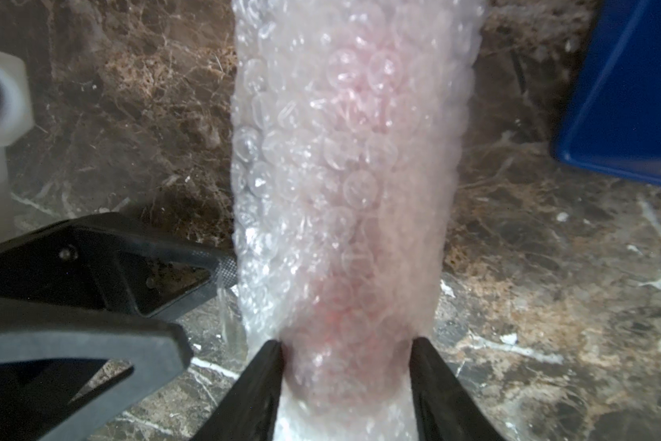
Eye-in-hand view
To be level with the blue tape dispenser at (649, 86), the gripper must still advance 2.5 cm.
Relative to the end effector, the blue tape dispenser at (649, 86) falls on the right.
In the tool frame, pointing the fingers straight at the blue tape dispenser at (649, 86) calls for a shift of 9.0 cm right and 8.0 cm up.
